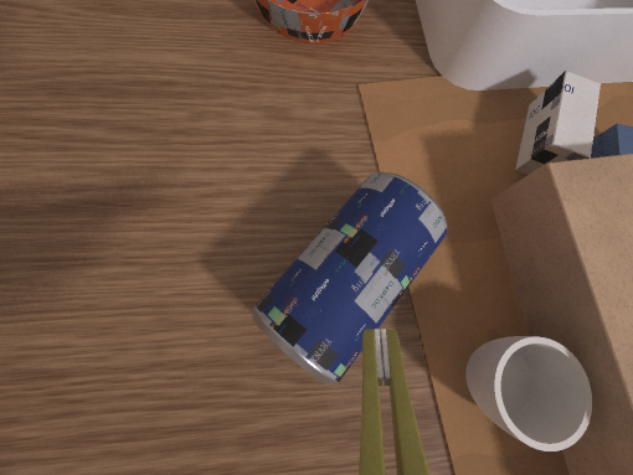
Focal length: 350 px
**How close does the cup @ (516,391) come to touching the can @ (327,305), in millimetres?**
63 millimetres.

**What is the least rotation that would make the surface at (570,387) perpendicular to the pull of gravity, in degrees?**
88 deg.

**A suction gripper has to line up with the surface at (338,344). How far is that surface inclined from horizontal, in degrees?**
31 deg.

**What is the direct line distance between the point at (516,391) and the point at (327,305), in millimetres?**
155 millimetres.

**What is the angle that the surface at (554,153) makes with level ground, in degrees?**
90 deg.

